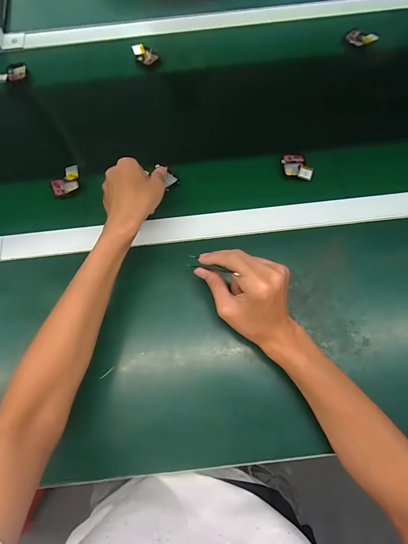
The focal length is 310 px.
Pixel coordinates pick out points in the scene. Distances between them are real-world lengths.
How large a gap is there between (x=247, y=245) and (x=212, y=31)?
428 millimetres

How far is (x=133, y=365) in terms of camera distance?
0.405 metres

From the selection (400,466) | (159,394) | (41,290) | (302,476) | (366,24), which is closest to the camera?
(400,466)

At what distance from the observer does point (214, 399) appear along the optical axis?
39.9 centimetres

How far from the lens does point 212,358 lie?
41.0cm

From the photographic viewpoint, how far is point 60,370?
31.2 cm

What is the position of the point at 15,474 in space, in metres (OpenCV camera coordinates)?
(-0.160, 0.171, 0.260)

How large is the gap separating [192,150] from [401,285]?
0.474 m

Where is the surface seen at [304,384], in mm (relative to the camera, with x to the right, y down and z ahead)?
(115, 129, 351)

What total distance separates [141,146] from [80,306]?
0.445 m

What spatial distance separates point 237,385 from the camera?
15.74 inches

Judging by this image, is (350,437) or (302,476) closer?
(350,437)

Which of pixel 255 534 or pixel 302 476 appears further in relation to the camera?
pixel 302 476

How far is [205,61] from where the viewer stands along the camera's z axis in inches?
23.25

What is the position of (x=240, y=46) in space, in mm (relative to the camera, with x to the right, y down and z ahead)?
(68, -428, 580)

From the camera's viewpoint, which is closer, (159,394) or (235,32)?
(159,394)

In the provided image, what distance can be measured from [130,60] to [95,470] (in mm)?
664

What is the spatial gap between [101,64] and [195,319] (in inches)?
20.07

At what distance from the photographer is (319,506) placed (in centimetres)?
103.5

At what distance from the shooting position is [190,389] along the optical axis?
403 mm

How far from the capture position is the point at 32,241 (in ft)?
1.543

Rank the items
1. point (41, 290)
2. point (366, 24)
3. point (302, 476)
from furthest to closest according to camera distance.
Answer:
point (302, 476)
point (366, 24)
point (41, 290)

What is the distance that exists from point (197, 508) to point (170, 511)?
1.33 inches
